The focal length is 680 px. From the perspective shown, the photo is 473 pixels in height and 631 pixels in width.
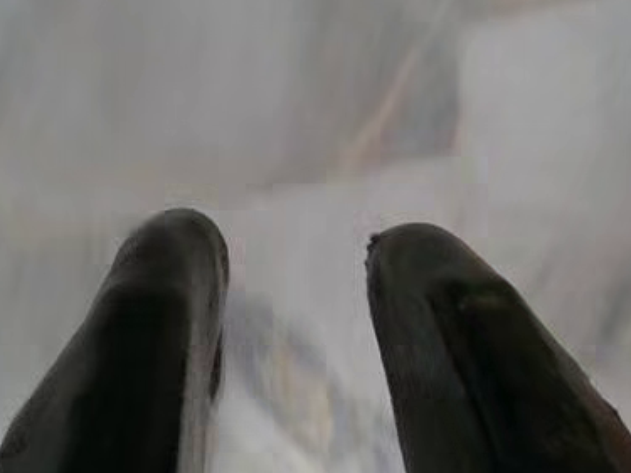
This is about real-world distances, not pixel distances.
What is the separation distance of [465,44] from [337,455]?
430 mm

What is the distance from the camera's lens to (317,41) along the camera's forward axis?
663 millimetres

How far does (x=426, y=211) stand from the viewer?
0.675m

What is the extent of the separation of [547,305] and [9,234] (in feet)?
1.757

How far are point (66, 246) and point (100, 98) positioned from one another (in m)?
0.148

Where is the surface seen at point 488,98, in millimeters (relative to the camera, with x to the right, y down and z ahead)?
(175, -140, 694)

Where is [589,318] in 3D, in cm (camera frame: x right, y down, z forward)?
(27.6, 8.3, 70.7)

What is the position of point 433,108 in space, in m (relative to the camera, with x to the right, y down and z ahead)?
(0.116, -0.127, 0.678)

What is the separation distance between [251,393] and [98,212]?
0.230m

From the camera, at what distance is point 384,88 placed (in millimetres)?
670

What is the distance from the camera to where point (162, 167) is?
2.135ft

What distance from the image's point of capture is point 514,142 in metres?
0.700

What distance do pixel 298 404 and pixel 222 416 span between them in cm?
7.5

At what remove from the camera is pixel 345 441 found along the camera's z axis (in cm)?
67.2

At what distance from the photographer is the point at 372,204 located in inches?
26.35

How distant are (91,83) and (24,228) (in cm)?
15.6

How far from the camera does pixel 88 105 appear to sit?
0.644 metres

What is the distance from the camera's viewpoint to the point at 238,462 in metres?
0.664
